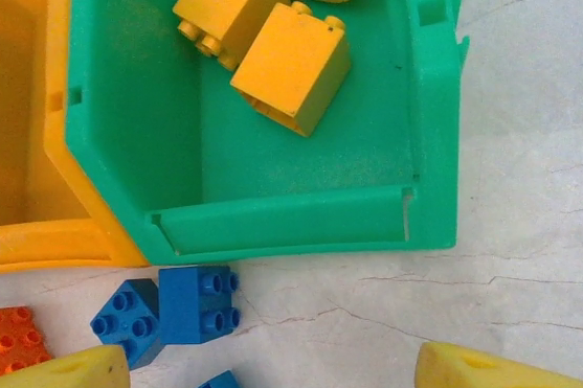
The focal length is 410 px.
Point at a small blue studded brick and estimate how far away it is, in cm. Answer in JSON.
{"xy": [198, 313], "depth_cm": 16.7}
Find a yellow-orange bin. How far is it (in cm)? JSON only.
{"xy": [19, 208], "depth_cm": 24.2}
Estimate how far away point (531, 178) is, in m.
0.156
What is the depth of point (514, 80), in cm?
16.2
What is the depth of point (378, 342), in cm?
16.9
